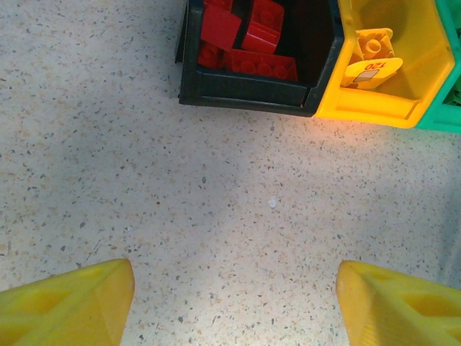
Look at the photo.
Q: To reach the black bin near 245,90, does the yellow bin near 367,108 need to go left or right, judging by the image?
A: left
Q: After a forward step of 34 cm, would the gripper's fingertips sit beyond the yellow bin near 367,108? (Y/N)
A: Y
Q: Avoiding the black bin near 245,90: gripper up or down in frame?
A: down
